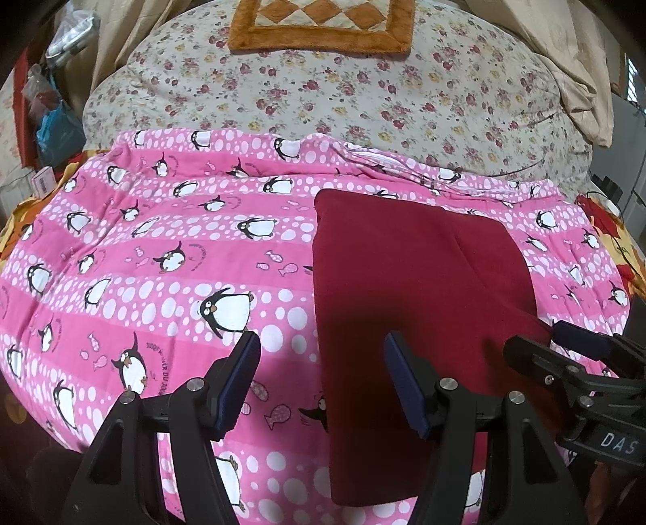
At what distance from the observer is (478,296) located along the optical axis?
0.17 m

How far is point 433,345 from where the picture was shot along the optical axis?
14.4 cm

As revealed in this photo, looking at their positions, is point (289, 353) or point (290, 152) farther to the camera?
point (290, 152)

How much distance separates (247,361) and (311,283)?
14.9cm

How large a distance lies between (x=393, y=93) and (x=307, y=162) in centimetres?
25.7

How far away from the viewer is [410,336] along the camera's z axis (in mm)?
150

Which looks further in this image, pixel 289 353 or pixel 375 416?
pixel 289 353

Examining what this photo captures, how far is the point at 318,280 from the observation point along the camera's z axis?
186 millimetres

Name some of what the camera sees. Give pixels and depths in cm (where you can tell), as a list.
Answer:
- orange checked cushion (323, 24)
- pink penguin-print blanket (161, 259): 26.0 cm
- folded dark red garment (419, 290): 17.0 cm
- floral quilt (363, 89): 41.5 cm

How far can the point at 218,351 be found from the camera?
0.18 meters

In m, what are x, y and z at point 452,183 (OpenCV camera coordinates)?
(0.258, -0.175, 0.425)

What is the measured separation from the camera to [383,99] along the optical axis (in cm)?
42.2

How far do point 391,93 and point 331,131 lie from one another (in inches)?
6.89

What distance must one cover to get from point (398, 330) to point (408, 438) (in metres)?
0.07

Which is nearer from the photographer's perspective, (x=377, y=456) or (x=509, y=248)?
(x=377, y=456)

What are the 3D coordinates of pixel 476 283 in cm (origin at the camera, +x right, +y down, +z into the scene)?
(12.4, 1.0, 17.4)

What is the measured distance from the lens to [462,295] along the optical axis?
0.547 feet

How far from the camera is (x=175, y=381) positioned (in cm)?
16.4
